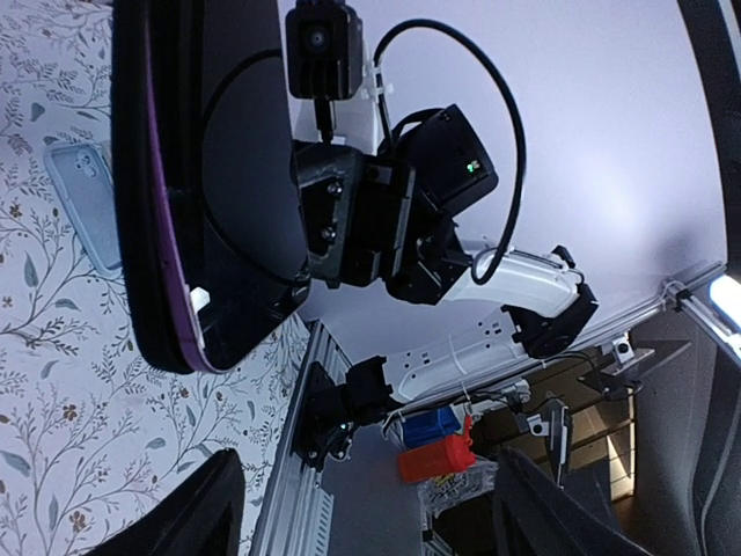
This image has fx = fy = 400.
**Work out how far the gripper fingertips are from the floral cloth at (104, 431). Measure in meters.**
roughly 0.294 meters

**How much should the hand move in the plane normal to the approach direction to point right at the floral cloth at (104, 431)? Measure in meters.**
left: 0.223 meters, down: 0.149 meters

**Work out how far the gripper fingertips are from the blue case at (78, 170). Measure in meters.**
roughly 0.424 meters

